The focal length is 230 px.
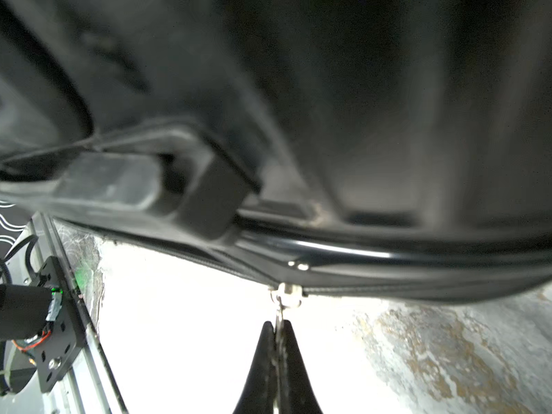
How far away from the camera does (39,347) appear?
1.028 ft

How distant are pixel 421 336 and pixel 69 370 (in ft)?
1.293

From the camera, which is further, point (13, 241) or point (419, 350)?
point (13, 241)

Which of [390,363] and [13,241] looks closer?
[390,363]

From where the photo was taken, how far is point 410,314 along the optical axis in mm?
153

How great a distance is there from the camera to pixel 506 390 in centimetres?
12.2

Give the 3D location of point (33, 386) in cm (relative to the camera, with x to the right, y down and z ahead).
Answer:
(-29.1, 20.1, 28.8)

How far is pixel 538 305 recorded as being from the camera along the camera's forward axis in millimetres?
127

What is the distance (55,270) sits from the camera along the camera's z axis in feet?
1.245

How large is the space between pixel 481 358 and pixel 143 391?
0.283 meters

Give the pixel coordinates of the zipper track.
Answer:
[380, 289]

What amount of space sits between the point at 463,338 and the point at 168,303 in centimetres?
26.2

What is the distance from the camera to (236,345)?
20.5 centimetres

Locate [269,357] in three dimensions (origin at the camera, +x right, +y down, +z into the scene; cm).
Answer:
(-0.2, 4.4, 7.3)

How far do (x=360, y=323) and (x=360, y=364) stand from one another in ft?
0.078

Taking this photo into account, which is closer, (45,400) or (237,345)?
(237,345)

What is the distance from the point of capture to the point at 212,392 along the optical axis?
200mm

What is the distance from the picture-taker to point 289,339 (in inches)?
3.21
